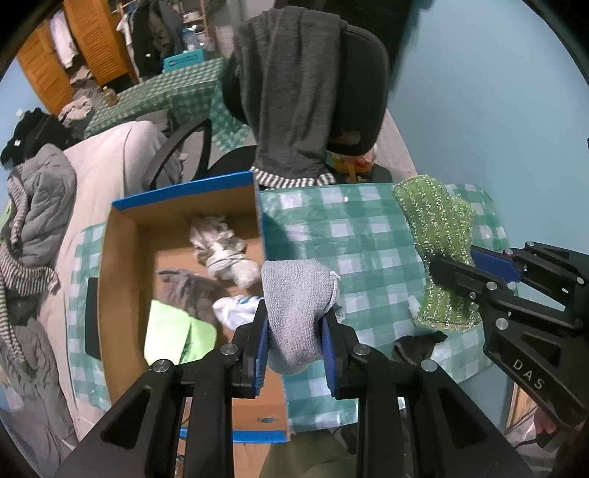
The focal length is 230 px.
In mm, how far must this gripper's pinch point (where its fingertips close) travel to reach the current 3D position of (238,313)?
148

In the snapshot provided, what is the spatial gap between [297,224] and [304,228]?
1.3cm

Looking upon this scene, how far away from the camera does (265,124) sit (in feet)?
1.858

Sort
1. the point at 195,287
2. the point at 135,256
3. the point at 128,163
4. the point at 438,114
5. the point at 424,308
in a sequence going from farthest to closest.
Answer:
the point at 128,163
the point at 438,114
the point at 135,256
the point at 195,287
the point at 424,308

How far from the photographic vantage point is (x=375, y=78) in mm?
370

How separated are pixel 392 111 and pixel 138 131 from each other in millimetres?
1216

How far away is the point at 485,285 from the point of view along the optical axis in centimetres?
8.9

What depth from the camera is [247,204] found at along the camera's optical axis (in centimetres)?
31.3

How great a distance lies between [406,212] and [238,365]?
0.127m

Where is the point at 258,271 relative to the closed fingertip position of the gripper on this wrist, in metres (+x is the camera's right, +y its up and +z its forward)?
(-0.045, 0.005, 0.155)

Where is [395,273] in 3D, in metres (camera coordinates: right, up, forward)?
(0.160, -0.040, 0.330)

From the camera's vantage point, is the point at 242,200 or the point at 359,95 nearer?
the point at 242,200

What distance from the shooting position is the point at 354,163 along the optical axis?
87.6 centimetres

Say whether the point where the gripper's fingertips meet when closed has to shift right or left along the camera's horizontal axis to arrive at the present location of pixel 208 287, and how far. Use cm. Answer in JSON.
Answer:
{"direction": "left", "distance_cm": 11.3}

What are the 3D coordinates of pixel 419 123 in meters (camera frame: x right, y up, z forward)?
(0.465, 0.462, 0.651)

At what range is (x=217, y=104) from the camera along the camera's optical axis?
114.1 centimetres

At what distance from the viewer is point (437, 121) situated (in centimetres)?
54.5

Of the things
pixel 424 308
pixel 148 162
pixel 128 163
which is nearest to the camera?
pixel 424 308

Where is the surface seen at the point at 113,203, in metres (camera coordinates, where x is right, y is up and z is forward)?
(-0.261, 0.065, 0.247)

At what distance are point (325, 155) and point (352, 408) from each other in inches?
23.31

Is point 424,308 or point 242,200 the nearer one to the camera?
point 424,308

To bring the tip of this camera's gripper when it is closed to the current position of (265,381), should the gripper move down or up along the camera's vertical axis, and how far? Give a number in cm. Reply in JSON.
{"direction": "down", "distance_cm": 15.4}

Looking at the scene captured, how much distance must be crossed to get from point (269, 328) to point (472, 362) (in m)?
0.414

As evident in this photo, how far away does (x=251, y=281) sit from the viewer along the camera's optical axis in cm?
27.6

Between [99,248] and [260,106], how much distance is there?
1.732 feet

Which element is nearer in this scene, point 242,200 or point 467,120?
point 242,200

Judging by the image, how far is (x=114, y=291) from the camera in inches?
9.32
